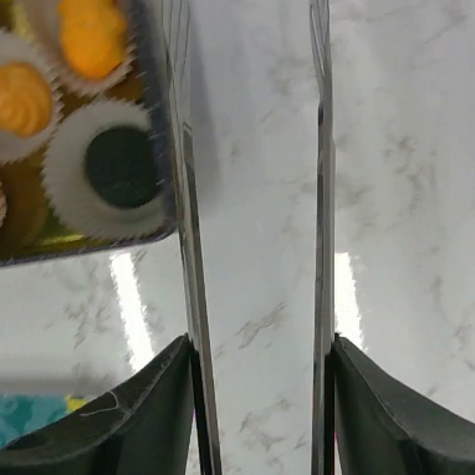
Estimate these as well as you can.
- If the robot kept only the left half of the image, would the orange flower cookie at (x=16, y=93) still be visible? Return JSON.
- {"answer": "yes"}
- If the orange flower cookie were pushed directly toward the centre of the photo, which way would it move in the image, right or left? Return JSON.
- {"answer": "right"}
